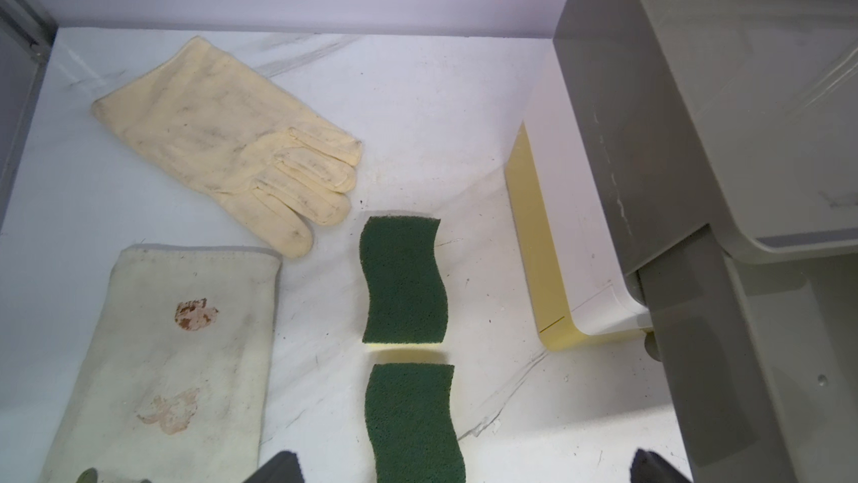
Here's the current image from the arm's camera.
Does a 0.065 m opening suffice to grasp the glove at (201, 115) across its width? True or false? -> false
Which is nearer to us in this shot, the glove at (201, 115) or the sponge at (419, 464)? Tell me briefly. -> The sponge sits closer.
The glove at (201, 115): how long? Tell me briefly. -> around 0.257 m
